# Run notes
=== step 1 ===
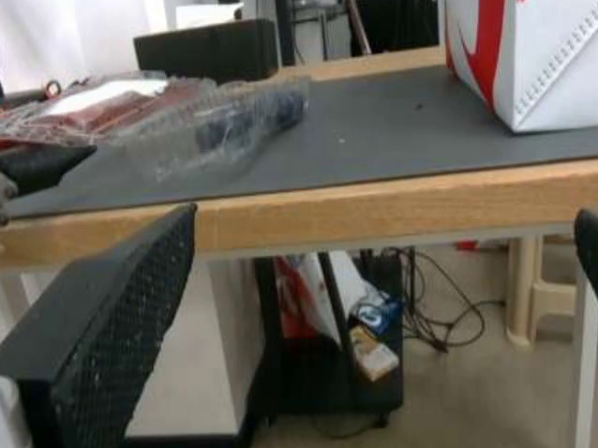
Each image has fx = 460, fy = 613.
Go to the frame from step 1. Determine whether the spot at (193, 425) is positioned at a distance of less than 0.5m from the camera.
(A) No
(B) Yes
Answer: A
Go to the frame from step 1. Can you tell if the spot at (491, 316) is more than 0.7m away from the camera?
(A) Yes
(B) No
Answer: A
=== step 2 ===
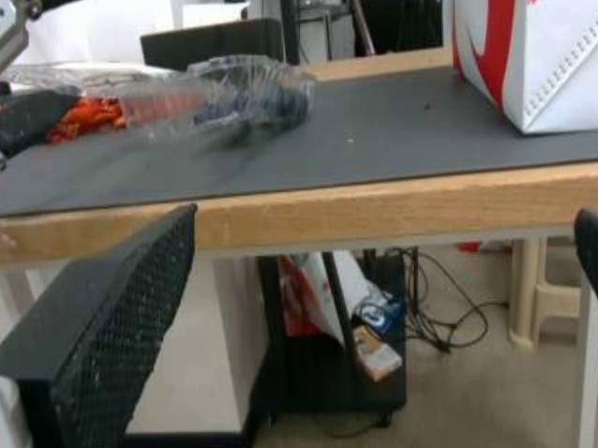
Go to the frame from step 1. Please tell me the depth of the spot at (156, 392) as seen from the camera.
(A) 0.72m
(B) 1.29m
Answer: B
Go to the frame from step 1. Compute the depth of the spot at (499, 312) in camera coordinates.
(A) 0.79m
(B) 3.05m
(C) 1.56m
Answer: C
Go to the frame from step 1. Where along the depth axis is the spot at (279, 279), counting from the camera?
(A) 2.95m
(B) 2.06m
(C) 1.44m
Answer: C
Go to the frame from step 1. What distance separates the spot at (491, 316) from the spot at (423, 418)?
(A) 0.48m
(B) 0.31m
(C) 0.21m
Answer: A
